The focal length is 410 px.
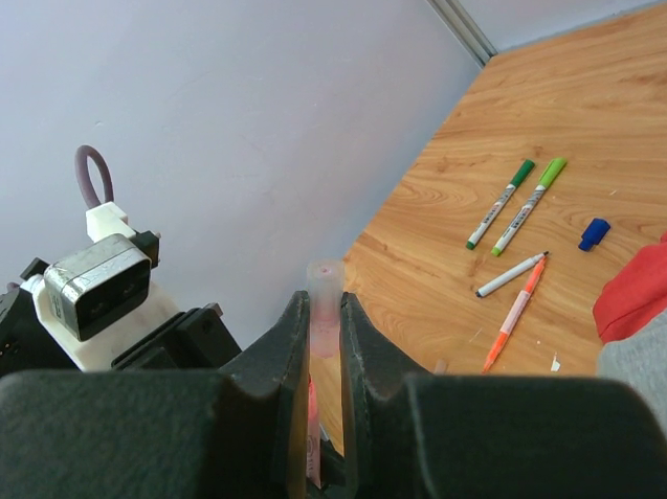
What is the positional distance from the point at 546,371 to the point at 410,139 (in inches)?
23.44

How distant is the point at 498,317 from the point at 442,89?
584mm

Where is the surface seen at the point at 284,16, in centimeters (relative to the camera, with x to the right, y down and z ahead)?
(-8.8, -41.5, 71.6)

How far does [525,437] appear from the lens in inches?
1.22

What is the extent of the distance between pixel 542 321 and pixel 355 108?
55.6cm

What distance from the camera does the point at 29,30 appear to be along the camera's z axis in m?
0.60

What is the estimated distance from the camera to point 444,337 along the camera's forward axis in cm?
47.2

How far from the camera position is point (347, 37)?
760mm

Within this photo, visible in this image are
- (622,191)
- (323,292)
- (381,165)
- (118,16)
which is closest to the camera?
(323,292)

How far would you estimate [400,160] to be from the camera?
2.786ft

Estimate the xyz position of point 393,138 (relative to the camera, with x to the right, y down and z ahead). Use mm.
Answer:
(122, -227, 834)

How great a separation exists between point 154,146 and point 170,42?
0.17 metres

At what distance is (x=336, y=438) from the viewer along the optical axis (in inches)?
19.93

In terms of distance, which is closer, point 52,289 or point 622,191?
point 52,289

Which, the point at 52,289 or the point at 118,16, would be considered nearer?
the point at 52,289

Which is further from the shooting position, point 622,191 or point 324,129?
point 324,129

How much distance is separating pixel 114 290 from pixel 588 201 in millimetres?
447

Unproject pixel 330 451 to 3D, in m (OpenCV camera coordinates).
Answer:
(-0.002, 0.103, 0.207)

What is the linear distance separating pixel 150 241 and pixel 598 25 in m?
0.71

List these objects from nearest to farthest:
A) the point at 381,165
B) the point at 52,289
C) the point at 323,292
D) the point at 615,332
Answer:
the point at 323,292, the point at 52,289, the point at 615,332, the point at 381,165

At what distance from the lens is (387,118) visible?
82.1 centimetres

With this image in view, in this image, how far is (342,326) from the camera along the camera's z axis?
4.70 inches

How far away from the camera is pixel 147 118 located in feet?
2.23
